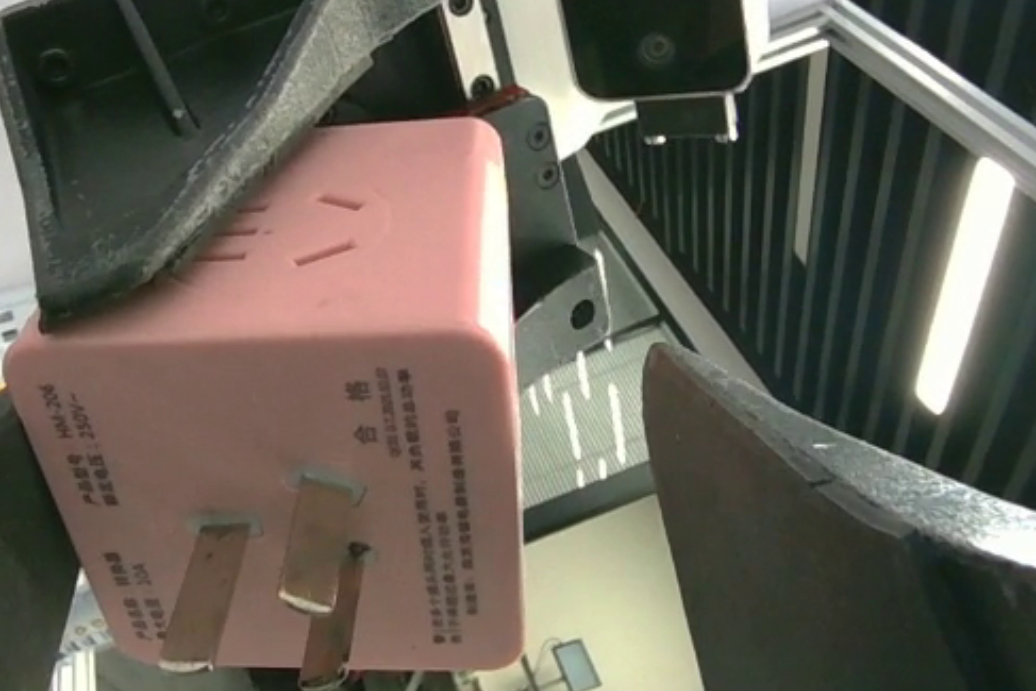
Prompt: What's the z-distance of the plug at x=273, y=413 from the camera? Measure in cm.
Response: 11 centimeters.

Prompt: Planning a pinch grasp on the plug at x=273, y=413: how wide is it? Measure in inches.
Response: 2 inches.

